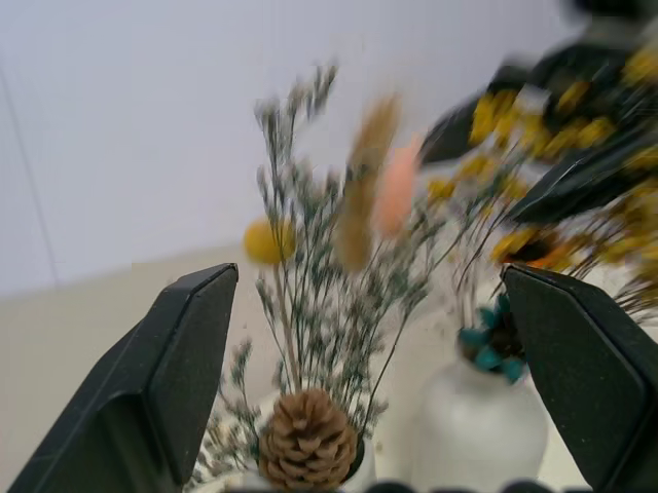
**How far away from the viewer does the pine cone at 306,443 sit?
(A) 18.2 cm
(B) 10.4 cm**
(A) 18.2 cm

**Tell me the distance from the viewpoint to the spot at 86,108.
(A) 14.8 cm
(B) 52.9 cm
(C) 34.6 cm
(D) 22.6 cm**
(B) 52.9 cm

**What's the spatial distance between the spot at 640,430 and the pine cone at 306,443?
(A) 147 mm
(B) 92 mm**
(A) 147 mm

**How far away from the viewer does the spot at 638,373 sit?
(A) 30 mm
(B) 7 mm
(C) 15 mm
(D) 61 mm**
(D) 61 mm

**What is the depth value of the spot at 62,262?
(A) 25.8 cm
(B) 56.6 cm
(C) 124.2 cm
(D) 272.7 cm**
(B) 56.6 cm

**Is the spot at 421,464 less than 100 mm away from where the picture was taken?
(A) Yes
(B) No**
(B) No

